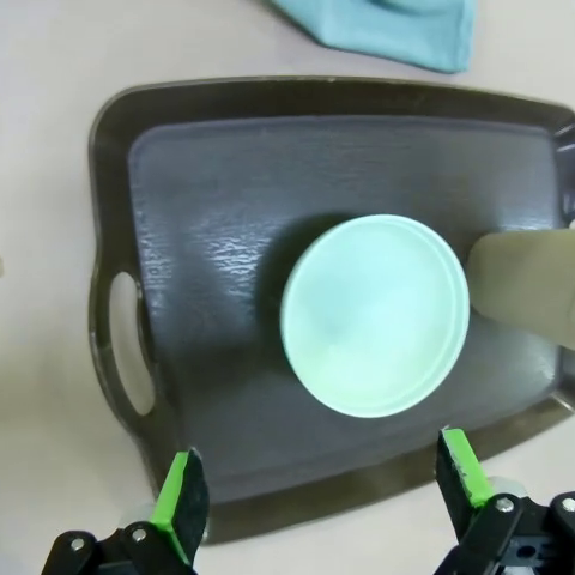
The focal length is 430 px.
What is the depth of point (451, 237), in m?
0.320
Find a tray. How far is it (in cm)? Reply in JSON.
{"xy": [201, 216], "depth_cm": 24.6}
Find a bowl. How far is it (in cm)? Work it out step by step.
Location: (375, 314)
Endpoints: (374, 215), (374, 418)
Span in the image = 418 − 215 = 203 px
Real span ≈ 12.3 cm
Depth = focal length × real span ÷ span in the image = 430 × 12.3 ÷ 203 = 26.1 cm
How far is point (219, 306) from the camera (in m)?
0.259
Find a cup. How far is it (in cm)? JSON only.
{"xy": [567, 306], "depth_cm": 22.4}
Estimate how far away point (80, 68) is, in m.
0.205
